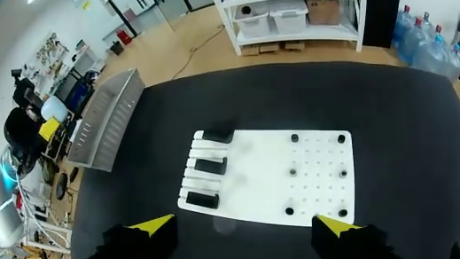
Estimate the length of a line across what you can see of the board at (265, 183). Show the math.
Actual size ≈ 15.6 cm
Endpoints: (265, 130), (265, 223)
Apparent size = 223 - 130 = 93 px
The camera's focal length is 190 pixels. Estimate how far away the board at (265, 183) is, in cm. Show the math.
Depth = focal length × actual size / apparent size = 190 × 15.6 / 93 = 31.9 cm
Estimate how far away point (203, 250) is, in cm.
27.9
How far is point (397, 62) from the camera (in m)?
1.16
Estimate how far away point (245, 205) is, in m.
0.29
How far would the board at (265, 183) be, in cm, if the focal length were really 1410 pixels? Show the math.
Depth = focal length × actual size / apparent size = 1410 × 15.6 / 93 = 236.5 cm
